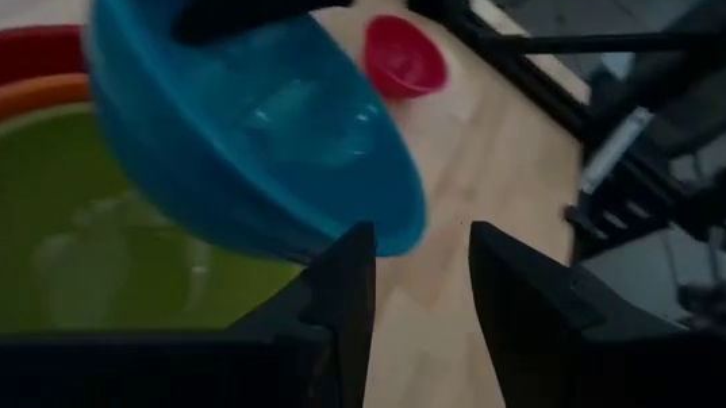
In the gripper's forward direction, the gap from the tips to the blue bowl at pixel (x=280, y=142) measures 4.6 inches.
The left/right gap between the gripper fingers and the blue bowl at pixel (x=280, y=142) measures 2.6 inches left.
